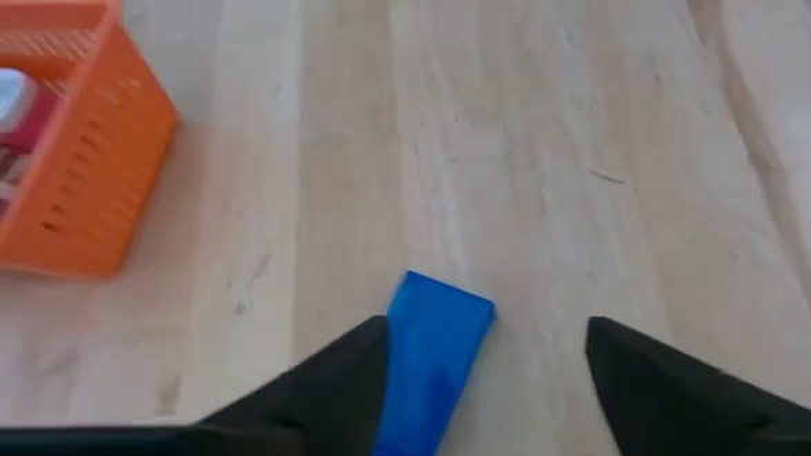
Input: Find the left/right offset of the blue block seen at (431, 366) relative to the tips of the gripper. Give it in cm.
Output: 1.5 left
Input: How much reach is still needed along the approach axis to get level with the blue block seen at (431, 366), in cm? Leave out the unit.
Output: 2.7
Input: Do the fingers need to come up or go down in the wrist cam's view to aim at the blue block seen at (431, 366)?
Output: down
